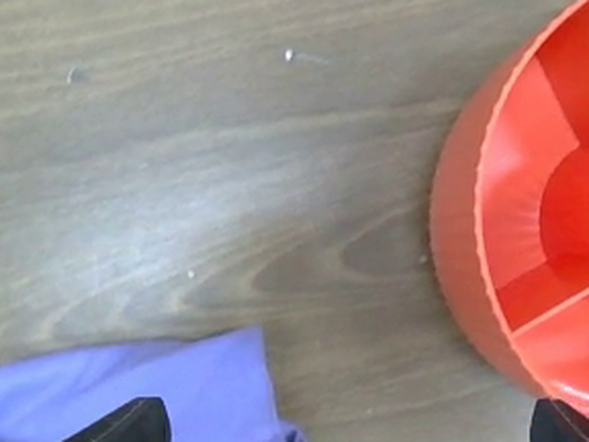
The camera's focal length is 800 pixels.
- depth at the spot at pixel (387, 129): 31.8 cm
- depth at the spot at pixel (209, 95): 31.6 cm
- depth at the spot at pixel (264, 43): 31.7 cm
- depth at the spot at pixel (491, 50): 32.1 cm
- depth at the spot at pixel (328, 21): 31.9 cm
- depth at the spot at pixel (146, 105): 31.4 cm
